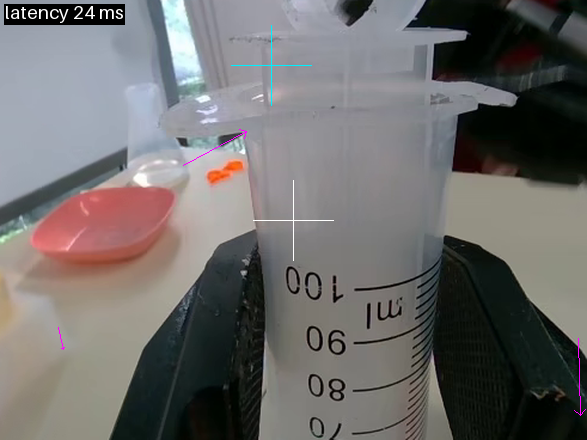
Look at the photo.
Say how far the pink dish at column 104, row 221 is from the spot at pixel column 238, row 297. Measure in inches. approx. 22.2 inches
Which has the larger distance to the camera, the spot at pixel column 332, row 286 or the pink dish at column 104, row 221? the pink dish at column 104, row 221
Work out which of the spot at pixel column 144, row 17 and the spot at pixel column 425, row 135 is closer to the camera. the spot at pixel column 425, row 135
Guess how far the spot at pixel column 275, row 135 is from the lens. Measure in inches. approx. 2.8 inches
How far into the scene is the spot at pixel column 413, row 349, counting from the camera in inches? approx. 3.2 inches
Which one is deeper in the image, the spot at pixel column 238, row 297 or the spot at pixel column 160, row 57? the spot at pixel column 160, row 57
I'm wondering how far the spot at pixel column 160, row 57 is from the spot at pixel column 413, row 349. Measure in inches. approx. 35.2 inches
